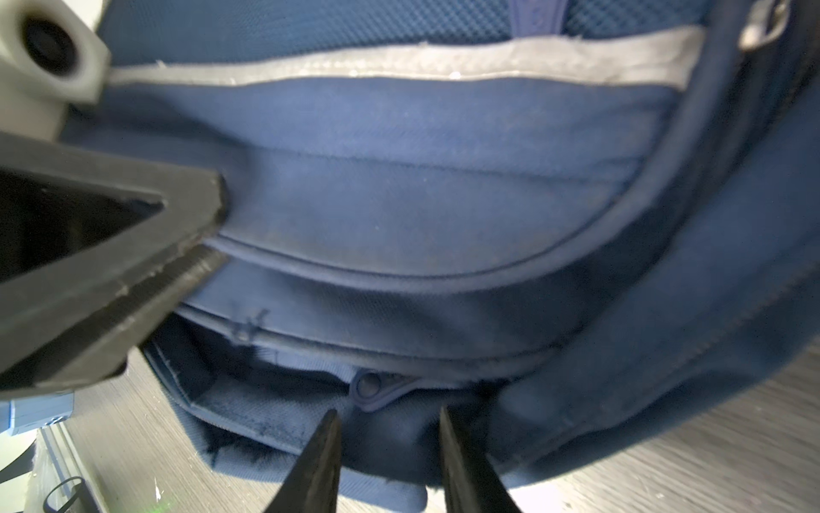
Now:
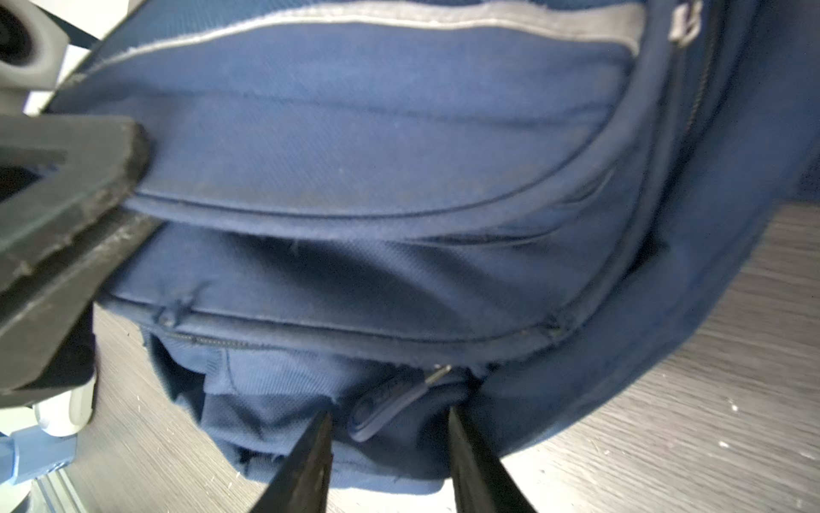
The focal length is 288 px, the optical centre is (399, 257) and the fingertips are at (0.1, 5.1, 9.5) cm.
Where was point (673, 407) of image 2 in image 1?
[767, 451]
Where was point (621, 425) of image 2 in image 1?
[684, 464]
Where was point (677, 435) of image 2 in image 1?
[768, 489]
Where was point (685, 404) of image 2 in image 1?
[784, 450]
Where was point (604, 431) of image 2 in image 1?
[660, 468]
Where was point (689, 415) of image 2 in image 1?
[792, 466]
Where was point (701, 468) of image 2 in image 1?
out of view
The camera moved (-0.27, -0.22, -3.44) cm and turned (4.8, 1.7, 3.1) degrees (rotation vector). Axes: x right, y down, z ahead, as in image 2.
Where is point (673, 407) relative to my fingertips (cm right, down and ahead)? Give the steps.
In image 1: (767, 451)
Lens distortion: small
With the camera's turn undone = (767, 451) rotated by (-4.8, -1.7, -3.1) degrees = (776, 459)
Shift in x = 776 - 673 = 103 px
Pixels from centre = 776 - 399 = 377 px
Depth = (focal length · move right - pixels from centre · move ahead) / shift = (288 · (-0.27) - 377 · (-3.44)) / 103 = (-77.76 - (-1296.88)) / 103 = 1219.12 / 103 = 11.8 cm
Right of the camera ≈ 11.3 cm
Down from the camera ≈ 5.7 cm
From the fingertips = (right, down, depth) - fingertips = (11.3, 5.7, 11.8) - (0.1, 5.1, 9.5) = (11.2, 0.6, 2.3) cm
Would closing now pinch that exact spot? no
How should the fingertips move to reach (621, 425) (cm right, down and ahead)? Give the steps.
In image 1: (684, 464)
Lens distortion: small
With the camera's turn undone = (684, 464) rotated by (-4.8, -1.7, -3.1) degrees = (697, 479)
Shift in x = 697 - 621 = 76 px
Pixels from centre = 697 - 399 = 298 px
Depth = (focal length · move right - pixels from centre · move ahead) / shift = (288 · (-0.27) - 298 · (-3.44)) / 76 = (-77.76 - (-1025.12)) / 76 = 947.36 / 76 = 12.5 cm
Right of the camera ≈ 9.7 cm
Down from the camera ≈ 6.8 cm
From the fingertips = (right, down, depth) - fingertips = (9.7, 6.8, 12.5) - (0.1, 5.1, 9.5) = (9.6, 1.7, 3.0) cm
Would closing now pinch that exact spot? no
